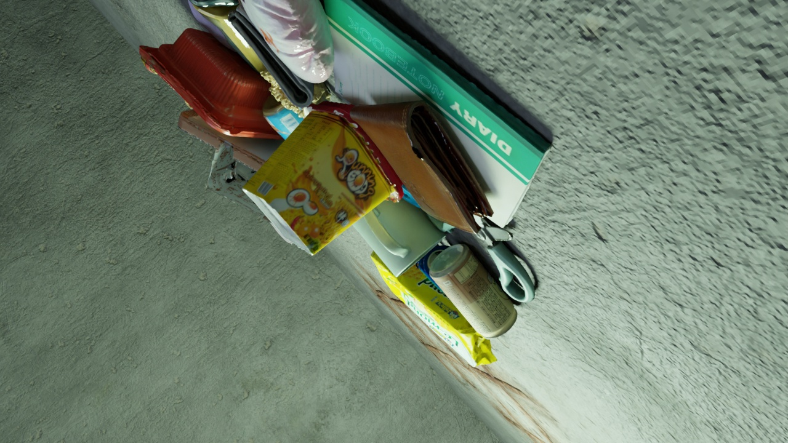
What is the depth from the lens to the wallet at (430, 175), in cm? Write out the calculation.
Edge pixels: (381, 104), (477, 232)
True size parallel to the image plane: about 13.5 cm
Size in pixels = sqrt((477 - 381)^2 + (232 - 104)^2) = 160 px
Focal length: about 560 px
Depth = focal length * true size / size in pixels = 560 * 13.5 / 160 = 47.2 cm
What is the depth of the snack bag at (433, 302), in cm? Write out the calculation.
Edge pixels: (373, 252), (479, 365)
True size parallel to the image plane: about 25.5 cm
Size in pixels = sqrt((479 - 373)^2 + (365 - 252)^2) = 155 px
Depth = focal length * true size / size in pixels = 560 * 25.5 / 155 = 92.1 cm
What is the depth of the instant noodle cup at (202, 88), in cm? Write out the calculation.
Edge pixels: (174, 42), (279, 138)
True size parallel to the image plane: about 19.6 cm
Size in pixels = sqrt((279 - 174)^2 + (138 - 42)^2) = 142 px
Depth = focal length * true size / size in pixels = 560 * 19.6 / 142 = 77.3 cm
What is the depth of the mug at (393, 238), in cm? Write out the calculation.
Edge pixels: (376, 206), (420, 259)
True size parallel to the image plane: about 8.3 cm
Size in pixels = sqrt((420 - 376)^2 + (259 - 206)^2) = 69 px
Depth = focal length * true size / size in pixels = 560 * 8.3 / 69 = 67.4 cm
